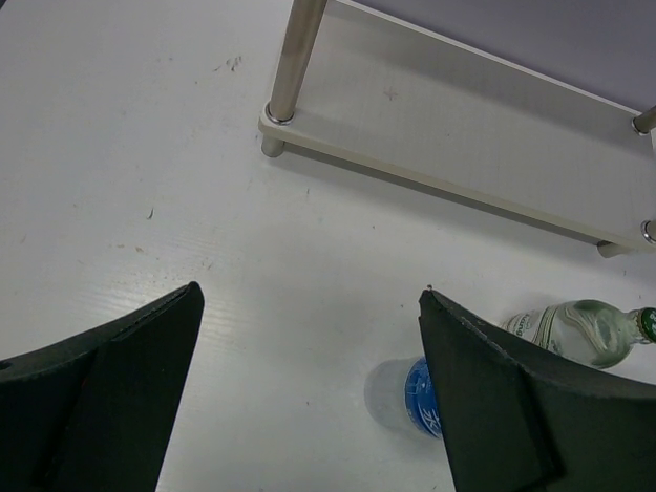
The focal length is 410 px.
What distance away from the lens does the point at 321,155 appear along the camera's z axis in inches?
18.90

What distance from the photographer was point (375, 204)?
479mm

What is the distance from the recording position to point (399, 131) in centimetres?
43.9

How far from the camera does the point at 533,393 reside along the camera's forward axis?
0.068 m

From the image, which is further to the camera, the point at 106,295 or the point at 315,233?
the point at 315,233

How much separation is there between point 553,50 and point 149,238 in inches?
23.14

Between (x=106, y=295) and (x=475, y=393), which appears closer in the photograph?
(x=475, y=393)

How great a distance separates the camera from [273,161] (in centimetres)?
46.2

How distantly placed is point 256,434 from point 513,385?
0.343m

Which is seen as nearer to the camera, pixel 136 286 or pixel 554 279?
pixel 136 286

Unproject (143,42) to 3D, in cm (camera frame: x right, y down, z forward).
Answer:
(-21.2, -23.4, 46.8)

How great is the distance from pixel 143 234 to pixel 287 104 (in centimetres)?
18.8

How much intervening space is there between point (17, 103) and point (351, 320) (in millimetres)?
405

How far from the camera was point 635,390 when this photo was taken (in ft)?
0.203

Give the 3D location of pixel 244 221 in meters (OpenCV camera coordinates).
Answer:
(-0.088, -0.025, 0.431)

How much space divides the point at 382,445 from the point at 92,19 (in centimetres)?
55.7

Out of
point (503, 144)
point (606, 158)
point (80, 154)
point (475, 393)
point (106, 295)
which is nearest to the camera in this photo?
point (475, 393)

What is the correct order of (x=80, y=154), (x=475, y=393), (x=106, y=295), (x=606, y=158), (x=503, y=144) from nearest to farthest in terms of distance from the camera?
1. (x=475, y=393)
2. (x=106, y=295)
3. (x=80, y=154)
4. (x=503, y=144)
5. (x=606, y=158)

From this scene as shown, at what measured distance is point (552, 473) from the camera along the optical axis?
0.065 metres

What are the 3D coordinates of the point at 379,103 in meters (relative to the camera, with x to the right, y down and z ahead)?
(0.056, -0.154, 0.444)

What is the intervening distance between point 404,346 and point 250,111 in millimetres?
315

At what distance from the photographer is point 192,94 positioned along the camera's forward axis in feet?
1.518

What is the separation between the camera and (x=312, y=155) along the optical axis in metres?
0.477
